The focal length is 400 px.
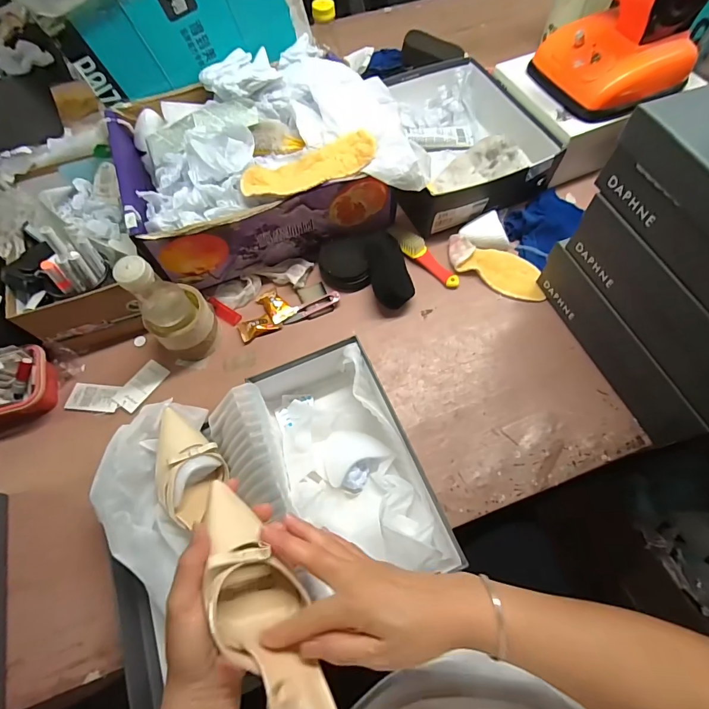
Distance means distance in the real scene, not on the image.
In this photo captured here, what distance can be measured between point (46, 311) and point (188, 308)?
0.663 ft

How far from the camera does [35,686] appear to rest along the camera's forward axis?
0.452m

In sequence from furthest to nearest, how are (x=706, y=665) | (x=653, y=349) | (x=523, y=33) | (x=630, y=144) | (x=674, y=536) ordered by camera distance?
1. (x=523, y=33)
2. (x=674, y=536)
3. (x=653, y=349)
4. (x=630, y=144)
5. (x=706, y=665)

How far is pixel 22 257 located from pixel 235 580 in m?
0.583

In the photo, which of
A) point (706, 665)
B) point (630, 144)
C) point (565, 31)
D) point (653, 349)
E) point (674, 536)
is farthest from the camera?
point (674, 536)

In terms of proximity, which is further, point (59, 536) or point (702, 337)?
point (59, 536)

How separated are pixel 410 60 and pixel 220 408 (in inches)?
30.92

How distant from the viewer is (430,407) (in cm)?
58.0

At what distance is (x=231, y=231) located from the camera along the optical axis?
58.2 cm

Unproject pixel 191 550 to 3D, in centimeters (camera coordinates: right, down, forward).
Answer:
(-12.6, 15.1, 30.9)

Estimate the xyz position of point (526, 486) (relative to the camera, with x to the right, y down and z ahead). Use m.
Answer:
(0.225, 0.174, 0.527)

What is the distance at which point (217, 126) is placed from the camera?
0.608 m

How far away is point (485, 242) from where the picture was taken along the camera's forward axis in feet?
2.244

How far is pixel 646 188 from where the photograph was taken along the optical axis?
1.385 feet

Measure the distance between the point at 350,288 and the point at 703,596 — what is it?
0.839m

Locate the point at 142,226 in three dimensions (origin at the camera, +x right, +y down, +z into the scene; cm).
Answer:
(-29.6, -17.9, 56.0)

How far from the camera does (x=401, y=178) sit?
0.580 meters

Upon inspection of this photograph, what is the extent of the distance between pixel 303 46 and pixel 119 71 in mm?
298

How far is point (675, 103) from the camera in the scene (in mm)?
397

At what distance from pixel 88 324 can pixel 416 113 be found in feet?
2.300

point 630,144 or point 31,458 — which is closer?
point 630,144

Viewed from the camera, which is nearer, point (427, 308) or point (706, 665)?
point (706, 665)

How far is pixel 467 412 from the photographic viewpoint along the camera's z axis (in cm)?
57.5
